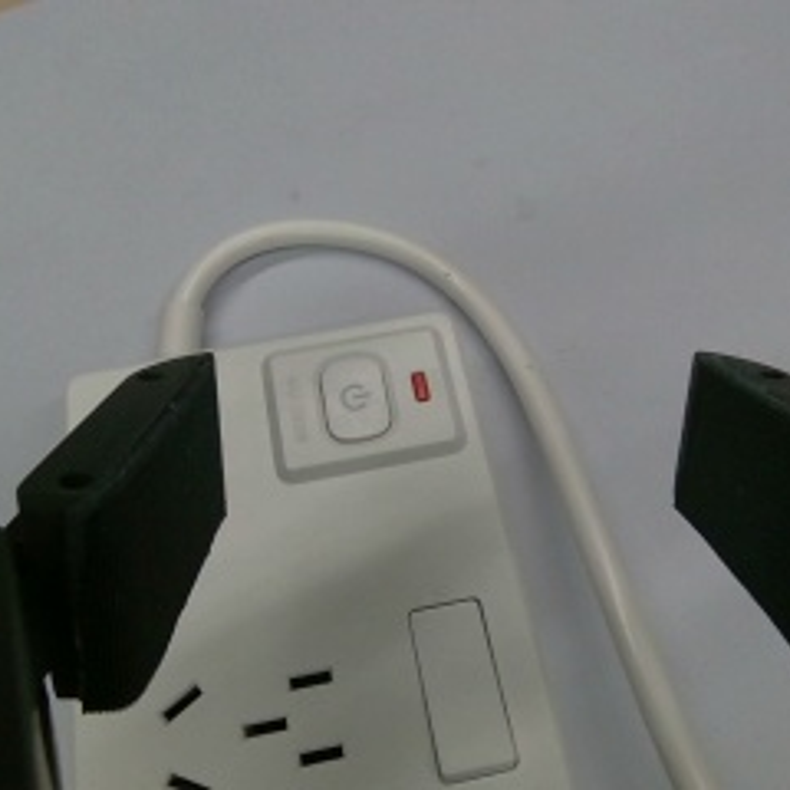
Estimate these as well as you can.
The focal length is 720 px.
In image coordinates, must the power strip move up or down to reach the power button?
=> up
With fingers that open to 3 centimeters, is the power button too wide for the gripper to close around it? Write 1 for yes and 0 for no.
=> 0
